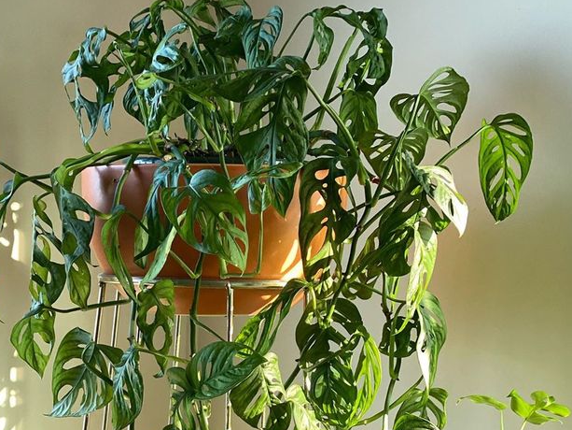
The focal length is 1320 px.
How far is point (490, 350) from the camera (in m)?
1.889
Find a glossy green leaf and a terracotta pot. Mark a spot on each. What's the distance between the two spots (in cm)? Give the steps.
Glossy green leaf: pixel (504, 162), depth ≈ 164.6 cm
Terracotta pot: pixel (208, 298), depth ≈ 174.3 cm
Gap in the image plane ≈ 40.7 cm
Depth gap = 174.3 − 164.6 = 9.7 cm
Total distance = √(gap in the image plane² + depth gap²) = √(40.7² + 9.7²) = 41.8 cm
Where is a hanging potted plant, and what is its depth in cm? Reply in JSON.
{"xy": [260, 232], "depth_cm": 158.8}
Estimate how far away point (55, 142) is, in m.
2.052
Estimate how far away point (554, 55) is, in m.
1.817
